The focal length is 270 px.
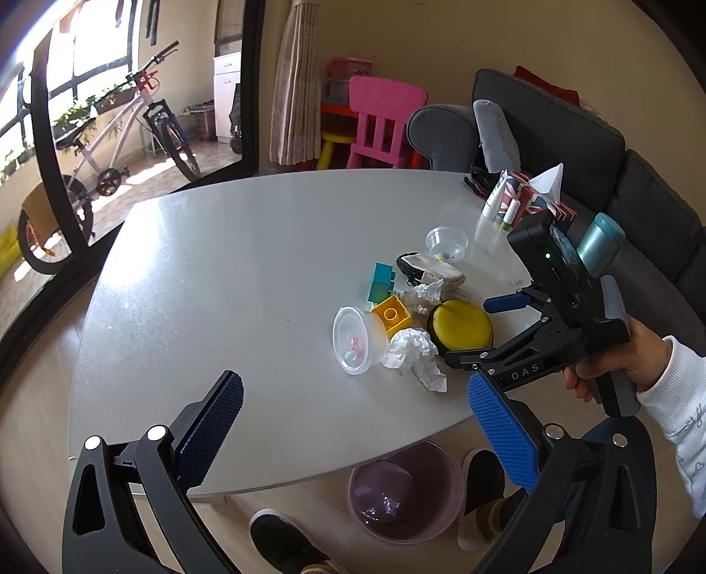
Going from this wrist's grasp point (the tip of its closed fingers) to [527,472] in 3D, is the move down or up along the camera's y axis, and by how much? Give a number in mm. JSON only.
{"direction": "down", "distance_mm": 17}

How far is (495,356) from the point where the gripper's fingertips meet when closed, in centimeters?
12.5

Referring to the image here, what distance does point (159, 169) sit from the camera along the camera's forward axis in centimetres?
162.1

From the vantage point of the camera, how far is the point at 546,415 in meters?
0.679

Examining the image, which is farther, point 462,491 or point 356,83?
point 356,83

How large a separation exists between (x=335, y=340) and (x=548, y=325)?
19.7 cm

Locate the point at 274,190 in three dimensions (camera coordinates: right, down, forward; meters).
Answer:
(-0.155, -0.206, 0.472)

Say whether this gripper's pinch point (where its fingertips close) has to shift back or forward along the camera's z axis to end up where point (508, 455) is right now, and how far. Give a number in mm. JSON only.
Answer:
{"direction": "back", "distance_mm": 60}

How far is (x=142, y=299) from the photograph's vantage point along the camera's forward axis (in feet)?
0.907

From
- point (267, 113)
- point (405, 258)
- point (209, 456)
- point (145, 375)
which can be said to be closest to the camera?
point (209, 456)

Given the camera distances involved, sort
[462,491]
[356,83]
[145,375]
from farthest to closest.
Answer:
[356,83], [462,491], [145,375]

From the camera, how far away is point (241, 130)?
1.248 metres

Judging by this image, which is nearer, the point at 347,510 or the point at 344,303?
the point at 344,303

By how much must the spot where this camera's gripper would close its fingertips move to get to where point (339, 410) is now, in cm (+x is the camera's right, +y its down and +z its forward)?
(-1.5, 6.4, 9.8)

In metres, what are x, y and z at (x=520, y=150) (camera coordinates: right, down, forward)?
(0.755, -0.683, 0.942)

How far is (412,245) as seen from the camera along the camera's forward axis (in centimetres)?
40.0

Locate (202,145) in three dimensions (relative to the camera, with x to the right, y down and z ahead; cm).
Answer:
(-144.6, -144.7, 195.0)

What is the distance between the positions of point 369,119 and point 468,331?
123.5 centimetres

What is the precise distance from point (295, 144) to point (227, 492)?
1.516 m

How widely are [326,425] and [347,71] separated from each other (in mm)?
1744

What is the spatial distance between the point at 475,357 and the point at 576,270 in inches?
4.31

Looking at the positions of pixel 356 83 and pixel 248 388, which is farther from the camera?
pixel 356 83

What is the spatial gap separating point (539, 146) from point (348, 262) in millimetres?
1171

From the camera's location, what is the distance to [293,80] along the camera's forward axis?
0.985 m

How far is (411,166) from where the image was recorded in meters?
1.186

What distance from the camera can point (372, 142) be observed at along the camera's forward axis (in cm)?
119.5

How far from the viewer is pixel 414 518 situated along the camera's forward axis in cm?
43.6
